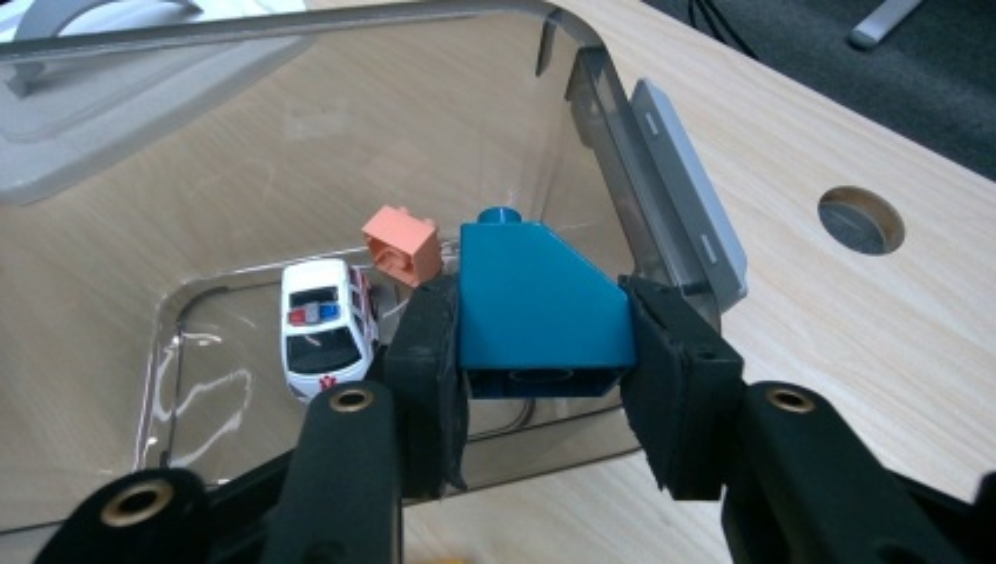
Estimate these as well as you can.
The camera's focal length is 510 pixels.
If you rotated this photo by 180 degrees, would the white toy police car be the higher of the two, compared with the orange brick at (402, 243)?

Yes

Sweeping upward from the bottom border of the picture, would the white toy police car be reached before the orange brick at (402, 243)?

Yes

